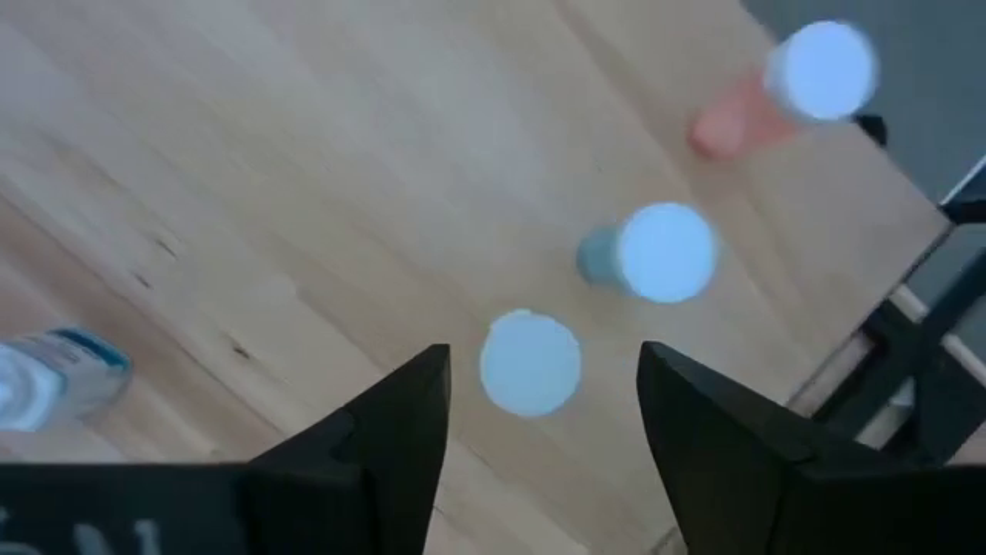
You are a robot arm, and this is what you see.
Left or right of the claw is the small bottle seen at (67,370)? Left!
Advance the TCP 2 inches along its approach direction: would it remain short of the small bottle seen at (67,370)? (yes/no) Yes
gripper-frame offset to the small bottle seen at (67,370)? 9.8 inches to the left; 3.4 inches down; 5.7 inches forward
